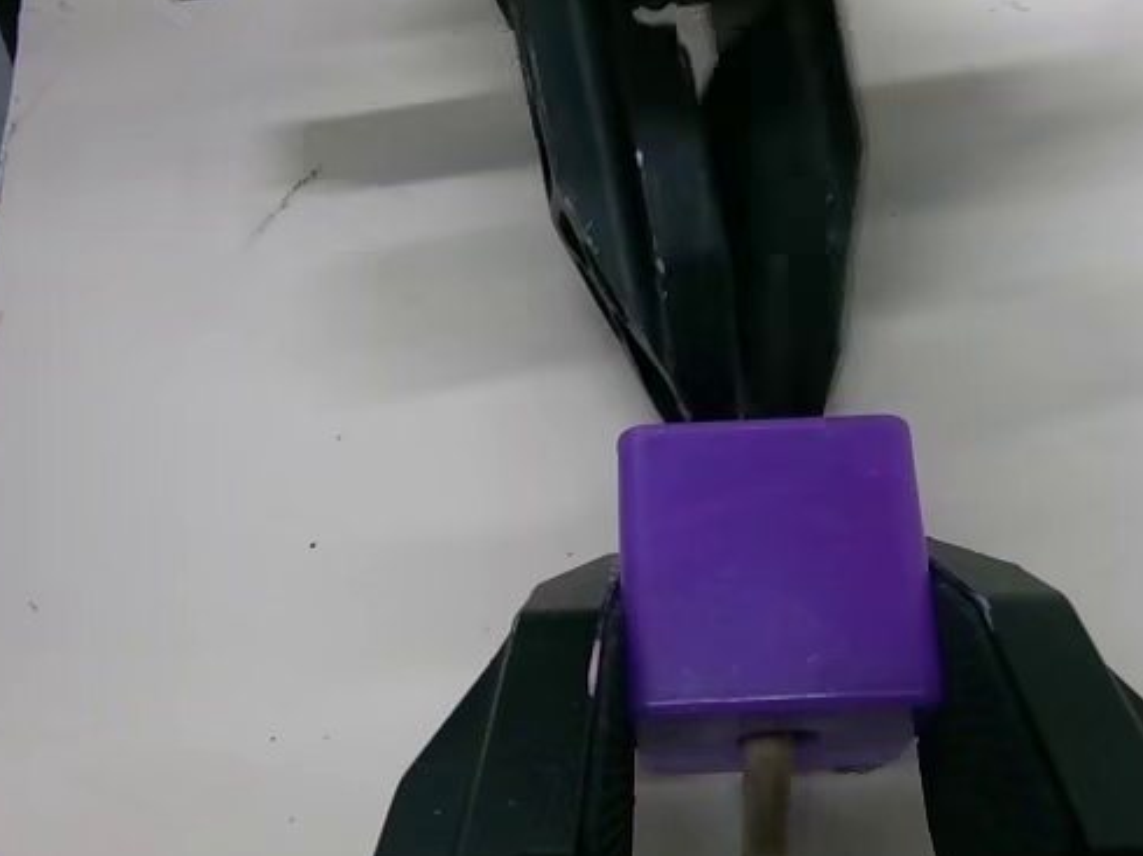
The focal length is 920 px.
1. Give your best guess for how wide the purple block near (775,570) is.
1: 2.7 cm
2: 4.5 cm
1
